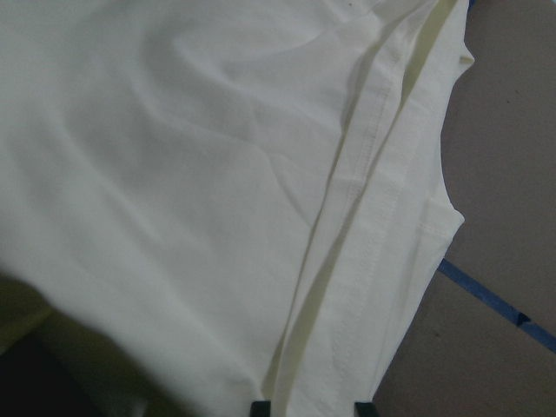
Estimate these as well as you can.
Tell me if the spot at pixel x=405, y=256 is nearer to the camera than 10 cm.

no

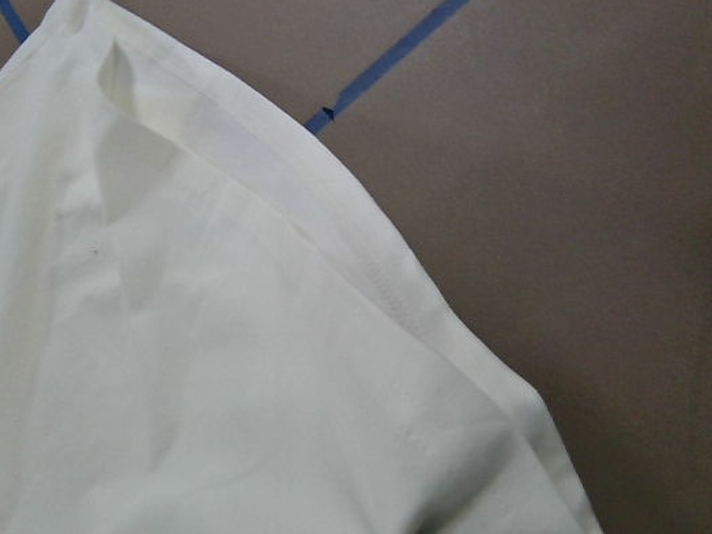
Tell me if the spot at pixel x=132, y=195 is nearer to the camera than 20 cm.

no

